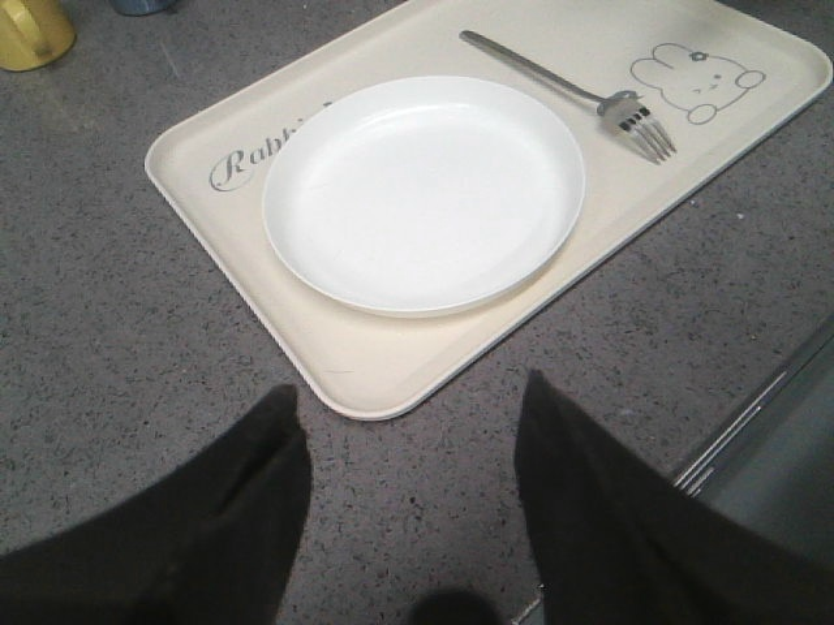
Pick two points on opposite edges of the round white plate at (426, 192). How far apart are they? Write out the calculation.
Physical size ≈ 18.0 cm
Edge pixels: (265, 209), (584, 183)
Apparent size = sqrt((584 - 265)^2 + (209 - 183)^2) = 320 px
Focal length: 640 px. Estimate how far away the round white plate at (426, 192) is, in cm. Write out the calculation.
Depth = focal length * physical size / apparent size = 640 * 18.0 / 320 = 36.0 cm
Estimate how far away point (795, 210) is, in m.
0.342
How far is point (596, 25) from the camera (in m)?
0.457
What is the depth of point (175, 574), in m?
0.063
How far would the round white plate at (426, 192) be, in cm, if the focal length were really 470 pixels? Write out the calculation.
Depth = focal length * physical size / apparent size = 470 * 18.0 / 320 = 26.4 cm
